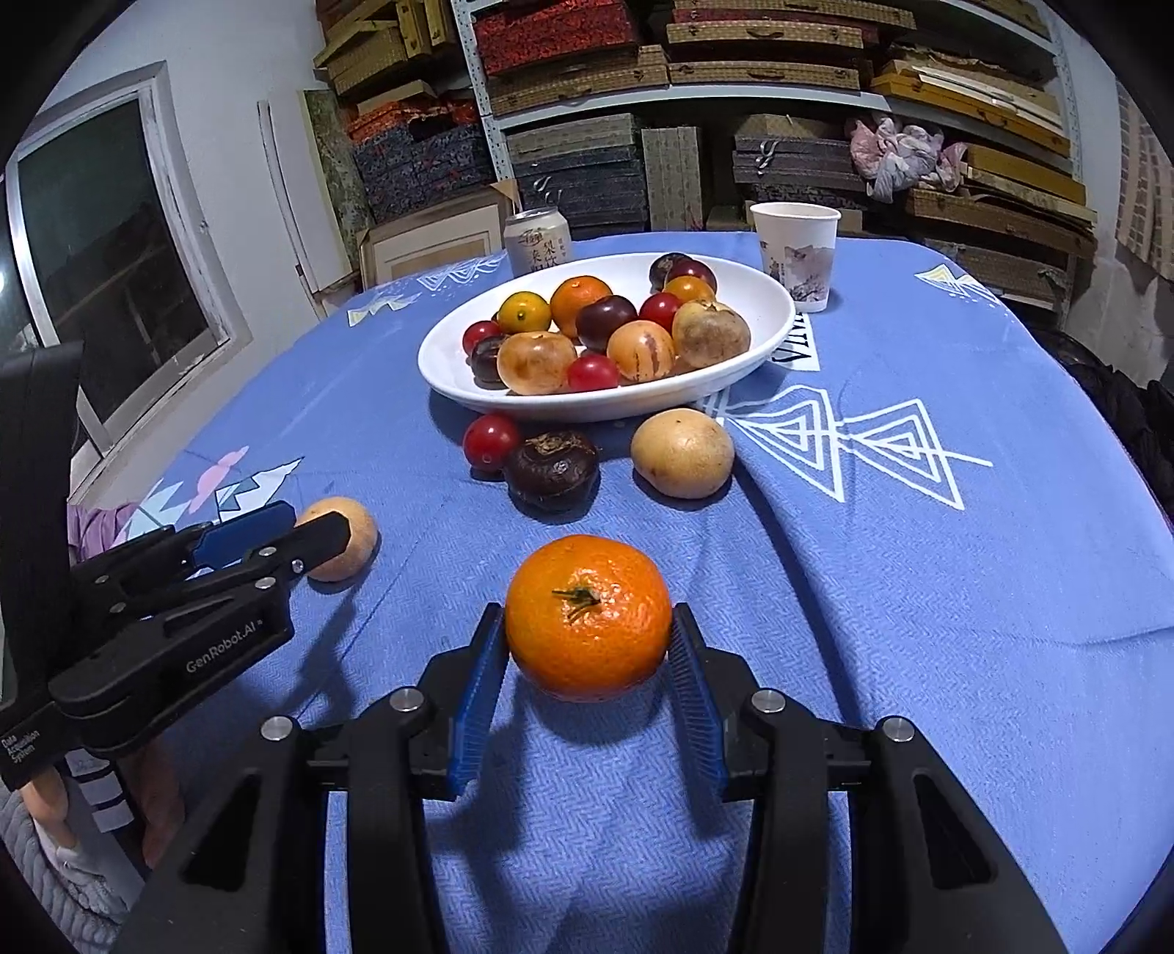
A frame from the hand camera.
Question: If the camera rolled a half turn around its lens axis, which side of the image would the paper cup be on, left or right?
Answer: left

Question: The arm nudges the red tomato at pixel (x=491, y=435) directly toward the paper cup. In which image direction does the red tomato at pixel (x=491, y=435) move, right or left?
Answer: right

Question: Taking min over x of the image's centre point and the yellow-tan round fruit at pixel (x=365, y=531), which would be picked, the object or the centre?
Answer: the object

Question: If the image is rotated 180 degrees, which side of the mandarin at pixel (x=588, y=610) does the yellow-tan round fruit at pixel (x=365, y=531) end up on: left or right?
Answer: right

